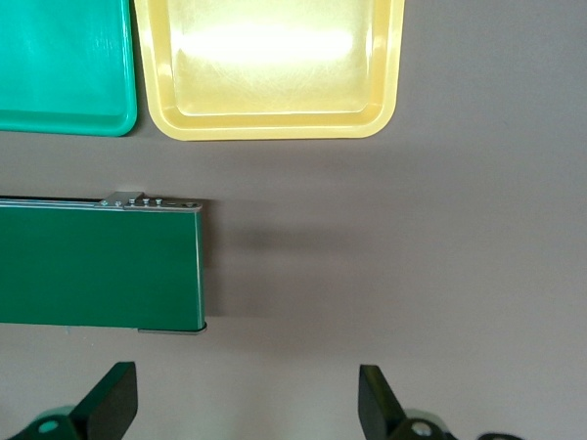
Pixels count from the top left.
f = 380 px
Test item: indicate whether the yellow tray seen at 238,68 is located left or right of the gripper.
left
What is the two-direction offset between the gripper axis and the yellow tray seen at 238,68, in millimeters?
left by 29 millimeters, then up by 213 millimeters
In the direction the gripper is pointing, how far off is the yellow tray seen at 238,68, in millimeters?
278 millimeters
